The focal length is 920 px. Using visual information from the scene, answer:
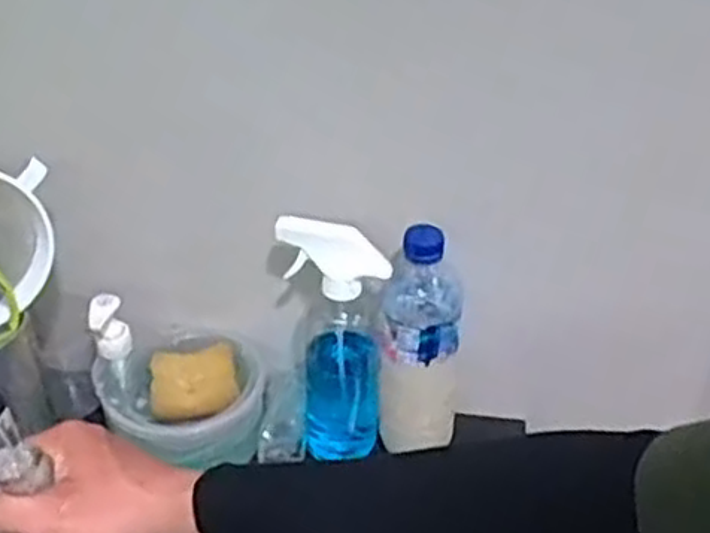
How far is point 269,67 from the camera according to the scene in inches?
31.88

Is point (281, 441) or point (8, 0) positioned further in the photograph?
point (281, 441)

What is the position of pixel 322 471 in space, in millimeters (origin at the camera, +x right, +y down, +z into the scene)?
(-17, 109, 493)

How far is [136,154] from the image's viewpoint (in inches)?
33.17

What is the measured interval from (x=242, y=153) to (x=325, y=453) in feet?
0.94

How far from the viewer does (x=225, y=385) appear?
2.617 ft

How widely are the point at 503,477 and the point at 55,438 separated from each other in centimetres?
25.7

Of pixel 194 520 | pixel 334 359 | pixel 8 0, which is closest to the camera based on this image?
pixel 194 520

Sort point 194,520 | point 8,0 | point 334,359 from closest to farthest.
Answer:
1. point 194,520
2. point 8,0
3. point 334,359

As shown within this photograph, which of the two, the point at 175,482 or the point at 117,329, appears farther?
the point at 117,329

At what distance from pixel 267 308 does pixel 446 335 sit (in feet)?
0.67

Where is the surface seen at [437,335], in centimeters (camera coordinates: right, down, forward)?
(6.5, 5.4, 73.6)

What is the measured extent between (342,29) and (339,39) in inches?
0.50

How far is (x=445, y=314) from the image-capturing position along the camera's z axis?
79.1 centimetres

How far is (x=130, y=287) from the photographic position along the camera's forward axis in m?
0.87

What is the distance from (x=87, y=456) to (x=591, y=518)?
0.893ft

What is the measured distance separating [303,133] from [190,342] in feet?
0.72

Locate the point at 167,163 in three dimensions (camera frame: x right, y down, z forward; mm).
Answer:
(-175, -96, 854)

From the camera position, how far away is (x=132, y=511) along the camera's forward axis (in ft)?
1.64

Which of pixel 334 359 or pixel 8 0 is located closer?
pixel 8 0

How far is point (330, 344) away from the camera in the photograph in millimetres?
808

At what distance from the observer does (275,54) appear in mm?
802

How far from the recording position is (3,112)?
77.4cm
